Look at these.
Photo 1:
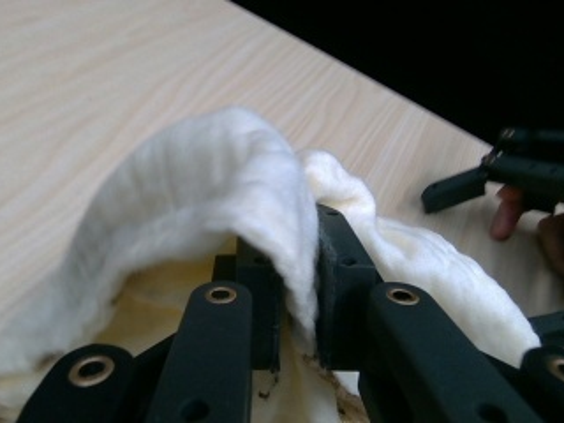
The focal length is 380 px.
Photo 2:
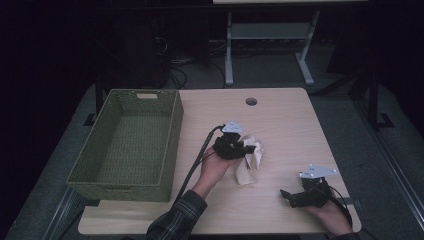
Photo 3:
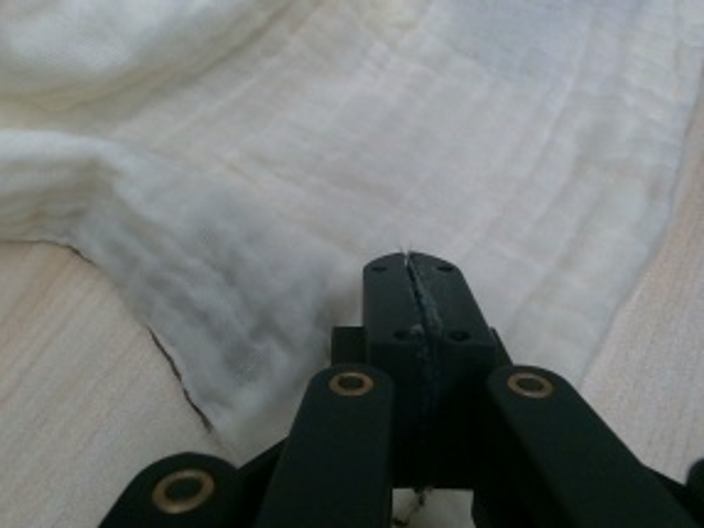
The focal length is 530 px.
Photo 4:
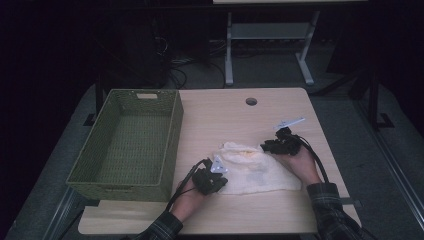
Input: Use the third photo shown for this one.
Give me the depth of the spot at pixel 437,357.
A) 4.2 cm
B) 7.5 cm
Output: B)
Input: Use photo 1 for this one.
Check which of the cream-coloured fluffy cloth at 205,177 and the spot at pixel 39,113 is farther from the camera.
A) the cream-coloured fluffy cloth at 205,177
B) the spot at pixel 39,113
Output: B)
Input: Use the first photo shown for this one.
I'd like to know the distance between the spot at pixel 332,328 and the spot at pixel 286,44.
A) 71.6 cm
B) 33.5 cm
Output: B)
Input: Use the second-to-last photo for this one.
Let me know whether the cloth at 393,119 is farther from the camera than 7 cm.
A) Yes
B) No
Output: A)
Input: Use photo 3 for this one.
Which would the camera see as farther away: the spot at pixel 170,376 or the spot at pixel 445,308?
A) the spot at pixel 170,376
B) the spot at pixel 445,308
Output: A)
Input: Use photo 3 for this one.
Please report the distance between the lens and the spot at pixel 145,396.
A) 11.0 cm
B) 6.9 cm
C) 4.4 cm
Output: A)
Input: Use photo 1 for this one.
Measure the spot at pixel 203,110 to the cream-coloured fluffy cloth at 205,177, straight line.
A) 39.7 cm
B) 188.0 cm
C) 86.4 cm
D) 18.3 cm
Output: D)
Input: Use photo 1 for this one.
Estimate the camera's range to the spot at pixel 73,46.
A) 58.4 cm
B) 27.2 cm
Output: B)
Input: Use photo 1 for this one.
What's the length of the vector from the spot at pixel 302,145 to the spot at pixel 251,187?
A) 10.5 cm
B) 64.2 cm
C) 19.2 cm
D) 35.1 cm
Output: C)
